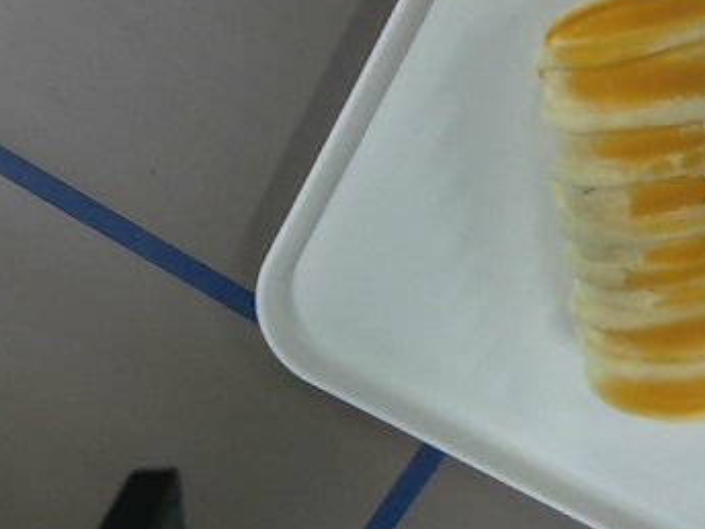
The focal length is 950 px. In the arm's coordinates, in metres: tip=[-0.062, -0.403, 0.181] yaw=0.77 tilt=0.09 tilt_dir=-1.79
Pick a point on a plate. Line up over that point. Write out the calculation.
Plate: pixel (412, 283)
Going straight down, the gripper lands at: (469, 219)
Gap right in the image ≈ -0.021 m
Gap up in the image ≈ -0.024 m
Image right, in the arm's axes = (cos(yaw), sin(yaw)) = (cos(0.77), sin(0.77)) = (0.718, 0.696)
Image up, in the arm's axes = (-sin(yaw), cos(yaw)) = (-0.696, 0.718)
Move = gap right * image right + gap up * image up = -0.021 * (0.718, 0.696) + (-0.024) * (-0.696, 0.718) = (0.002, -0.032) m
Goal = tip + move = (-0.062, -0.403) + (0.002, -0.032) = (-0.060, -0.435) m
Distance to move = sqrt(0.002^2 + (-0.032)^2) = 0.032 m
Lined up to begin with (within 0.02 m)? 0.032 >= 0.02, so no
